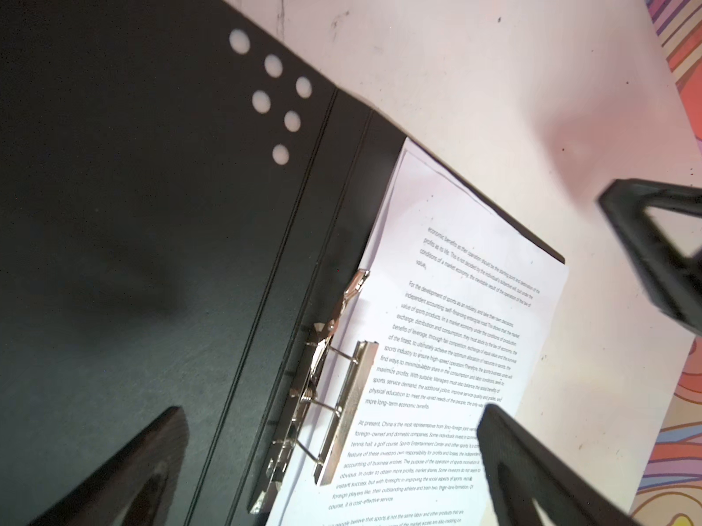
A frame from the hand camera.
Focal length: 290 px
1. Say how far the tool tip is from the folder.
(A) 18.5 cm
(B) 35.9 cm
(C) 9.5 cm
(C) 9.5 cm
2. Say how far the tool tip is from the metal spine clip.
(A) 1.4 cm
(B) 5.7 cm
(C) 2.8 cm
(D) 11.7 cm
(B) 5.7 cm
